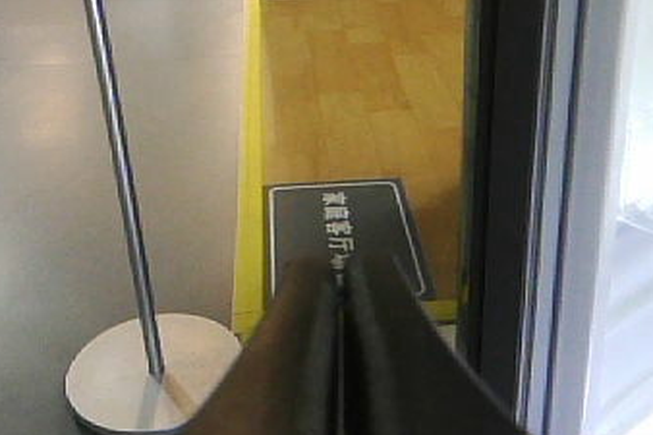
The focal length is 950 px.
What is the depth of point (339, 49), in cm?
284.1
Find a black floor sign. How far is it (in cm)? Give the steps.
Position in the image: (331, 221)
Edge pixels: (270, 243), (418, 238)
Size in pixels = sqrt((418 - 270)**2 + (243 - 238)**2) = 148 px
Real size ~ 29.6 cm
Depth = focal length * real size / size in pixels = 950 * 29.6 / 148 = 190.0 cm
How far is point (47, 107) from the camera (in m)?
2.529
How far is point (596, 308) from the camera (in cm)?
64.7
